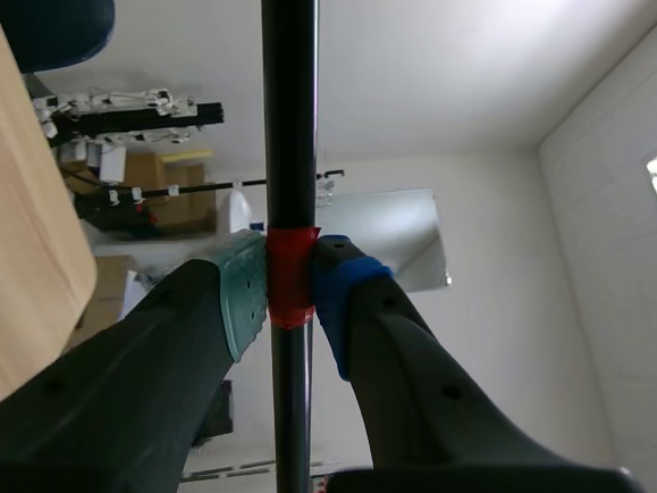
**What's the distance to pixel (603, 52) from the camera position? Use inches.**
80.0 inches

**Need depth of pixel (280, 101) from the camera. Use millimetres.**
105 millimetres

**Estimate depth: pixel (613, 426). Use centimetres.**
257.5 centimetres

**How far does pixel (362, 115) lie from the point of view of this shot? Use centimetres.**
238.1 centimetres

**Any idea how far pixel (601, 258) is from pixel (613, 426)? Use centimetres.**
100.0 centimetres

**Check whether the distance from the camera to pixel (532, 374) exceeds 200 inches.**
no

